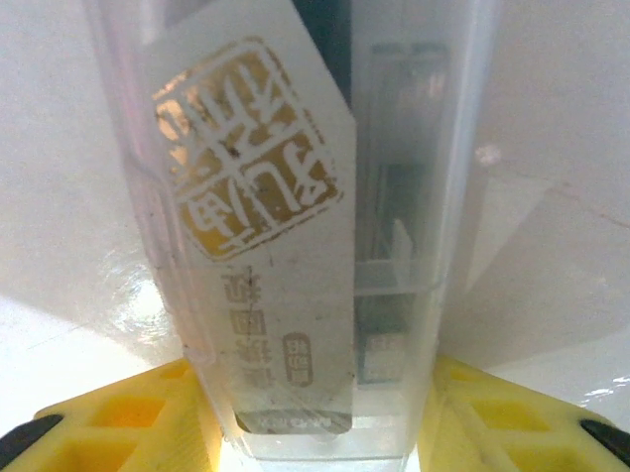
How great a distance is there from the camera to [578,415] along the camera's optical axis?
0.065 meters

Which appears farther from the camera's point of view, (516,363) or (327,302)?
(516,363)

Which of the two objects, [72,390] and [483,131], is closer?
[483,131]

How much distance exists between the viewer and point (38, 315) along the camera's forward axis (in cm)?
8.2

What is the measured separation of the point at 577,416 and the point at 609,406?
0.050 m

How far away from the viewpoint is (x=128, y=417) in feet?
0.238

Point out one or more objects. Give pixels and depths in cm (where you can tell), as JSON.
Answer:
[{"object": "clear plastic box", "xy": [296, 246]}, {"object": "gold seal label", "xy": [246, 147], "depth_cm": 5.2}]

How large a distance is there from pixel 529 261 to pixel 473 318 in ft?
0.055

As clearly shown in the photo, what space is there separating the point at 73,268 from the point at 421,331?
0.222 ft

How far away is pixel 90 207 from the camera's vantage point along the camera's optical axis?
0.221 ft

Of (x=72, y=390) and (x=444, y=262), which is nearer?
(x=444, y=262)

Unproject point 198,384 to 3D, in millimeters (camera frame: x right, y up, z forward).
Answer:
(-23, -29, 76)

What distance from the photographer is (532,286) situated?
3.07 inches

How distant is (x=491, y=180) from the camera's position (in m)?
0.065

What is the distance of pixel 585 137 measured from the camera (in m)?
0.061

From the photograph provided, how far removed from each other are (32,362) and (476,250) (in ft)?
0.335

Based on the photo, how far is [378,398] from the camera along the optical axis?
7.9cm

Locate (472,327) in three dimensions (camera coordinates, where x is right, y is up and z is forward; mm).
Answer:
(34, -20, 84)
